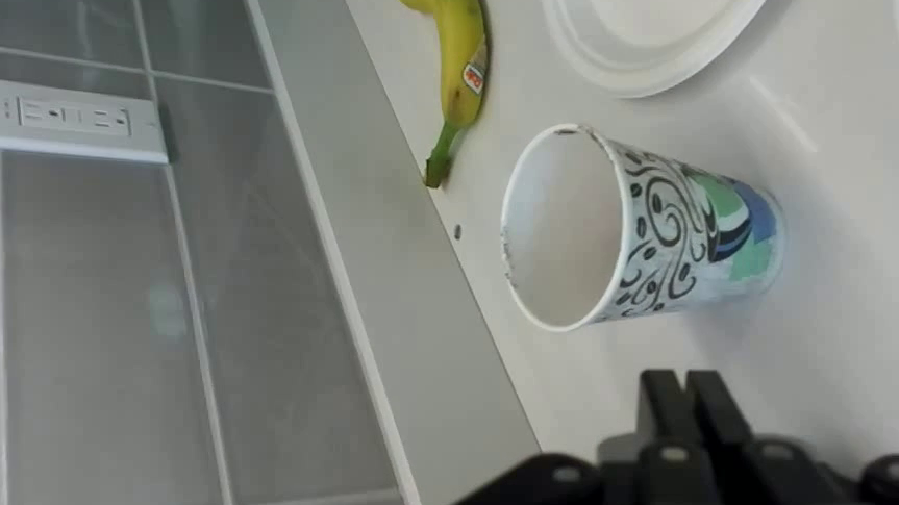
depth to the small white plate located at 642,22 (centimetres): 43.3
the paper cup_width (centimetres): 7.0
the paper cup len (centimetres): 12.2
